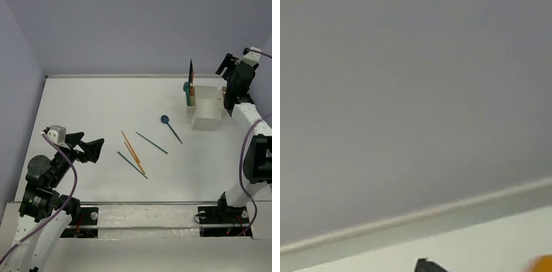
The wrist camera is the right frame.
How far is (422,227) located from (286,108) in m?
0.19

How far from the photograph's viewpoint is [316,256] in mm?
509

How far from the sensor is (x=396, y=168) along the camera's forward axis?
1.615 ft

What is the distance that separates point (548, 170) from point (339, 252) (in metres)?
0.21

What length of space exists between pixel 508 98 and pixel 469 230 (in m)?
0.13

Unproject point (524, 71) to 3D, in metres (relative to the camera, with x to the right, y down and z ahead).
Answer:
(0.081, -0.048, 0.451)

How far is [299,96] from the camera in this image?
41.0cm

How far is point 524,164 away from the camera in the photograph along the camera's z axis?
53.1 cm

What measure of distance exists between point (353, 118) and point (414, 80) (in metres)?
0.06

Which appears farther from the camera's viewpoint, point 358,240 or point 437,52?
point 358,240

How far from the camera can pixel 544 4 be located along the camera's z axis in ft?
1.35

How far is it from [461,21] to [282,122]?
0.500 feet

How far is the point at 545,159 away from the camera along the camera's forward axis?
534mm

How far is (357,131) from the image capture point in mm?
450

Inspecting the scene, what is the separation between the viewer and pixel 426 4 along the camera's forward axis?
0.39 meters

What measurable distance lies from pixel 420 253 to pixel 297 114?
180mm

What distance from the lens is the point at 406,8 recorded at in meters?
0.38

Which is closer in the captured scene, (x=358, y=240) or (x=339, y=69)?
(x=339, y=69)

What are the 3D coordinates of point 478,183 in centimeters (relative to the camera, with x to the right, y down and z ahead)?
(5.8, 4.7, 53.4)

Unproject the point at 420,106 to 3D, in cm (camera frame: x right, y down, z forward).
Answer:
(0.2, -2.3, 44.8)
